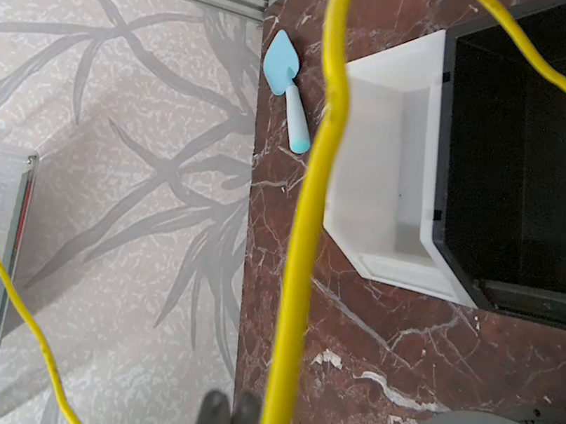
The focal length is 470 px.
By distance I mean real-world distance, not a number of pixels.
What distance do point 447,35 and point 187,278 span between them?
546mm

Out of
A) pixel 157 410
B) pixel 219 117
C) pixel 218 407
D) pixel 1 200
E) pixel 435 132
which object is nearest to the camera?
pixel 218 407

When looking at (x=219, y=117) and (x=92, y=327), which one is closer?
(x=92, y=327)

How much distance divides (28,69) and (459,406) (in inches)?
25.26

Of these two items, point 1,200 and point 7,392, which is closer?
point 1,200

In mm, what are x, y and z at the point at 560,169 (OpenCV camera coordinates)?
(185, -31, 349)

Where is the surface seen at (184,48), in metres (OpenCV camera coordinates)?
(-0.170, -0.260, 0.756)

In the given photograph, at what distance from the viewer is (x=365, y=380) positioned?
0.50 meters

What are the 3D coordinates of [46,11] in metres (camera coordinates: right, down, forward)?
(-0.357, -0.281, 0.640)

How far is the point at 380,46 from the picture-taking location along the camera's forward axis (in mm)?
516

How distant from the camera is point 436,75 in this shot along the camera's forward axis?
34.6cm

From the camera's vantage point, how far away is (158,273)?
29.03 inches

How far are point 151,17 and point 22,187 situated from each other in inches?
13.52

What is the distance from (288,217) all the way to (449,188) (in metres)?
0.33

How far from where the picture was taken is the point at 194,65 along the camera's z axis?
0.77 meters

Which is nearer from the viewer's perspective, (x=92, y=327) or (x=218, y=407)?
(x=218, y=407)

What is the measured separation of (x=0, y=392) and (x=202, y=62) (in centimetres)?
54.1

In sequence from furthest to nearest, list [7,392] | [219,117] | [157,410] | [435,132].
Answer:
[219,117] > [157,410] > [7,392] > [435,132]

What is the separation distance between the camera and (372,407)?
490 millimetres

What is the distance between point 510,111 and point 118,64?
0.56 meters

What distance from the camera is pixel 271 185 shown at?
0.69m

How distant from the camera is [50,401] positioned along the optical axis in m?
0.66

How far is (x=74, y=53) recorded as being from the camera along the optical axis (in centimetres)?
66.3
